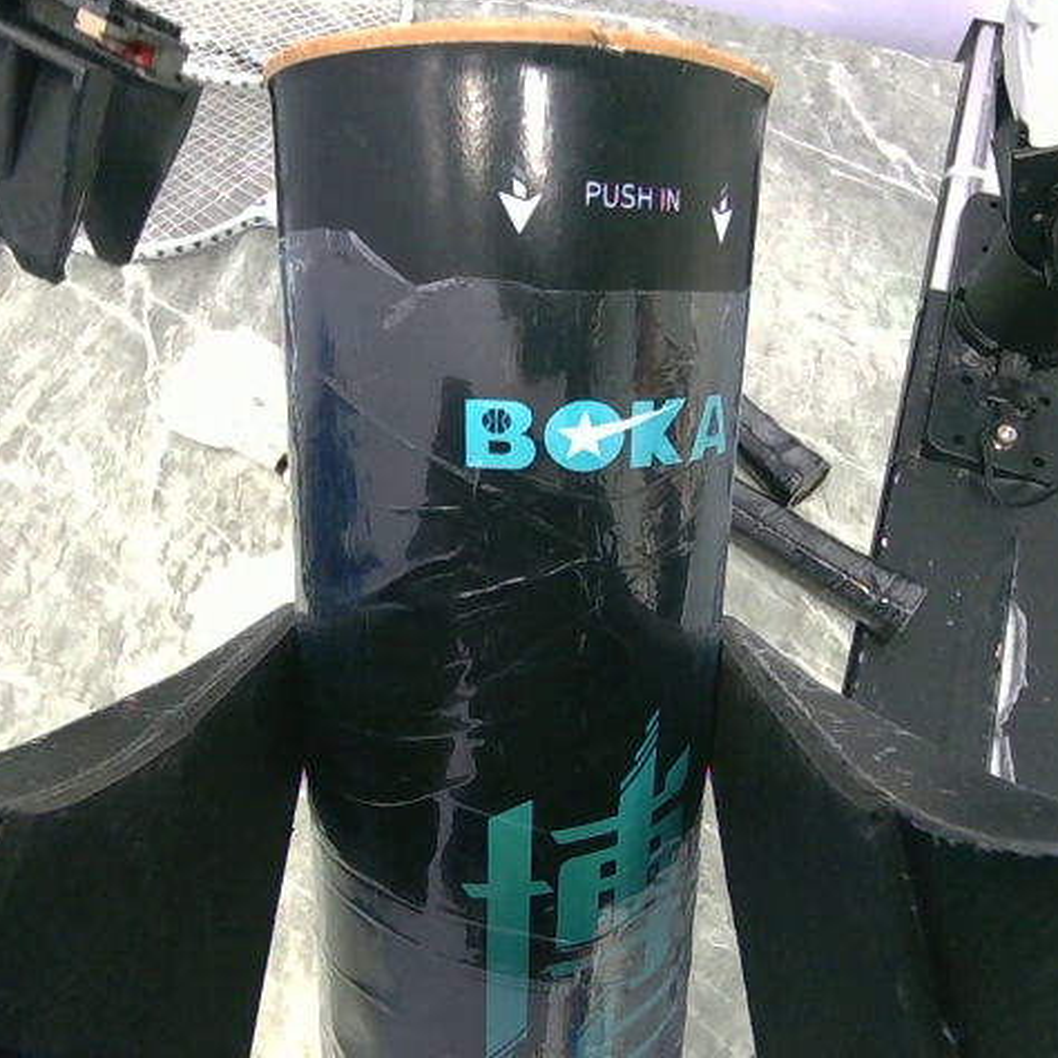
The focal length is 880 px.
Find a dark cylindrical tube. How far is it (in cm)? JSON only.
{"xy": [521, 199], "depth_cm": 9.1}
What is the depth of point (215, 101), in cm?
57.2
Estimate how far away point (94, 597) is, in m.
0.40
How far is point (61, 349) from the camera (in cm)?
47.1
